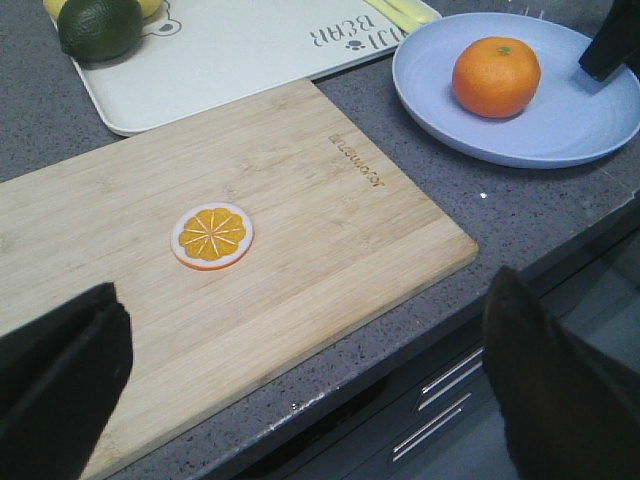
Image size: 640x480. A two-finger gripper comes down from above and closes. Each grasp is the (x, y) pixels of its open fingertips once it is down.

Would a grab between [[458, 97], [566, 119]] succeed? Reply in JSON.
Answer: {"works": false, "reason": "slips"}

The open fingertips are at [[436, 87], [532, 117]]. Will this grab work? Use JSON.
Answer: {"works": false, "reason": "slips"}

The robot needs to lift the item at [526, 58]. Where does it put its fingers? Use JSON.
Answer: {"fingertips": [[443, 70], [545, 95]]}

